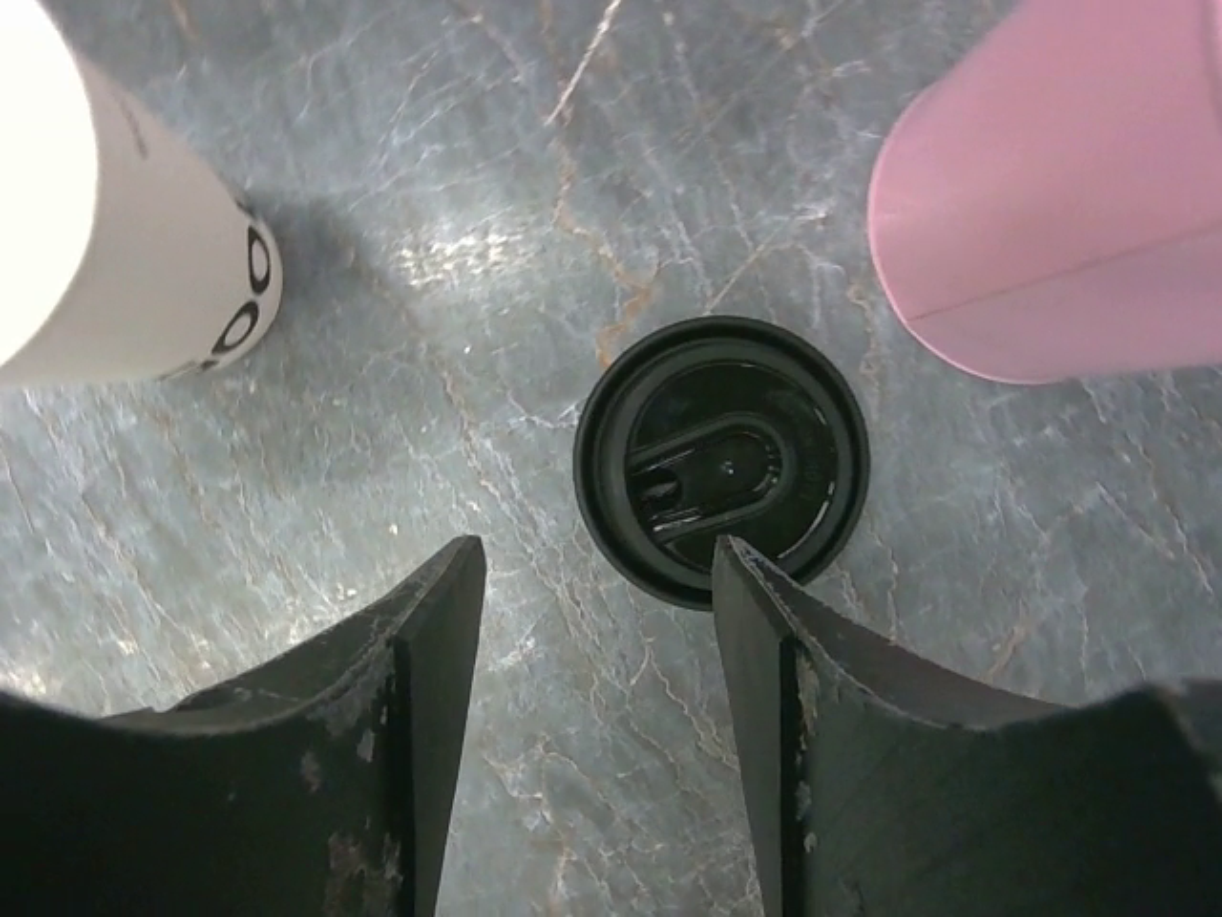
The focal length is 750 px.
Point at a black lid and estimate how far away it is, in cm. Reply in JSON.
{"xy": [722, 428], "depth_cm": 21.3}
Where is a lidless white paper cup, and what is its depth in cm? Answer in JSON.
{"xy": [142, 276], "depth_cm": 15.0}
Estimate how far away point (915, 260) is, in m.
0.214
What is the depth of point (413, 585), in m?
0.120
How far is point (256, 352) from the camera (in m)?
0.239
